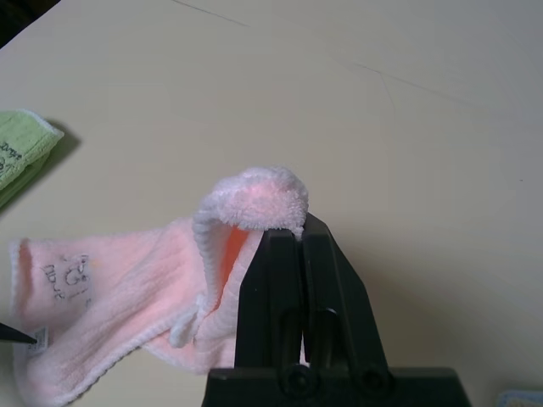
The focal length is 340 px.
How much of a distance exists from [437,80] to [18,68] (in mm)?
554

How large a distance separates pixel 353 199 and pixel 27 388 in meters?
0.32

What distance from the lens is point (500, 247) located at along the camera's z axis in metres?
0.27

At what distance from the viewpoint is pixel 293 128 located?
0.35 metres

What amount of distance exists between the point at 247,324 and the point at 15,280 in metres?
0.34

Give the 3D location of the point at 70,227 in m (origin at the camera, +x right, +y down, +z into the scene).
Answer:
(-0.202, 0.025, 0.341)

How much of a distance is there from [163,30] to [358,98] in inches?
11.32

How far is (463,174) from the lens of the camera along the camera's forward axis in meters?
0.30

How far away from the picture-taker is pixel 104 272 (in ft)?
1.01

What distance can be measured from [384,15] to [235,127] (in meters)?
0.23

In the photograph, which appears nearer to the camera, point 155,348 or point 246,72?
point 155,348

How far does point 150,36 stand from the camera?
1.482 feet

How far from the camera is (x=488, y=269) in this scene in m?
0.27

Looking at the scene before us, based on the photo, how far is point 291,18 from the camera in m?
0.42

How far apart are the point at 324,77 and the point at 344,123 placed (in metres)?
0.07

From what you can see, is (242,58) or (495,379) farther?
(242,58)

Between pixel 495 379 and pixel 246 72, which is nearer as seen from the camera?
pixel 495 379

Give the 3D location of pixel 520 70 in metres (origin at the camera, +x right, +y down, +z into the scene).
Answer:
(0.262, -0.137, 0.341)

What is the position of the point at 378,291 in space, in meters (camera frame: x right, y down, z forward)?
(0.092, 0.072, 0.272)

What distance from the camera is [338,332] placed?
79 millimetres

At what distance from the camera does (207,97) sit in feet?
1.27
